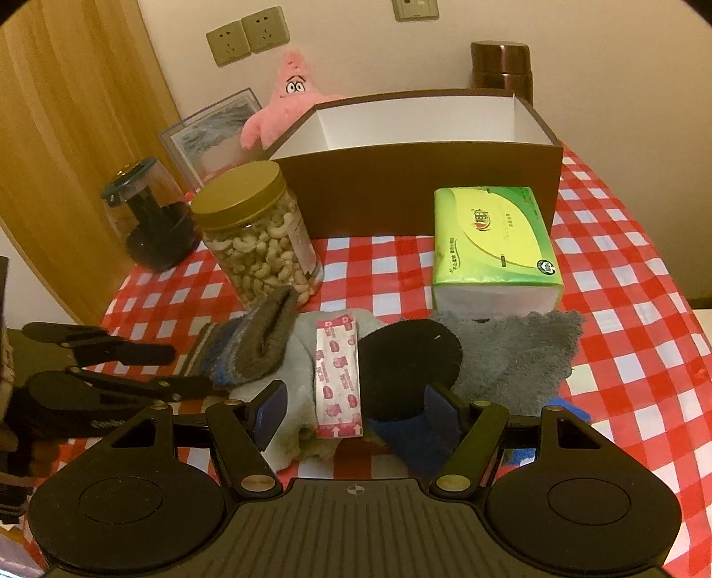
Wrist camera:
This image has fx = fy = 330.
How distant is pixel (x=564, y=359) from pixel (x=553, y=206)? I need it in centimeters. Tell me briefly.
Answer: distance from pixel (x=553, y=206) to pixel (x=564, y=359) is roughly 22.3 cm
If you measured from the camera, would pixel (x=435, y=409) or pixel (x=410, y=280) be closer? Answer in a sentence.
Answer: In this photo, of pixel (x=435, y=409) and pixel (x=410, y=280), the one closer to the camera is pixel (x=435, y=409).
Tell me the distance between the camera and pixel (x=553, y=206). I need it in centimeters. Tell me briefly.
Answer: Pixel (x=553, y=206) sits 30.7 cm from the camera.
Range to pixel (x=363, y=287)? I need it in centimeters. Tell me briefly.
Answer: In camera coordinates, pixel (x=363, y=287) has a depth of 35.1 cm.
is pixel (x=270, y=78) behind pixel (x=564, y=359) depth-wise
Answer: yes
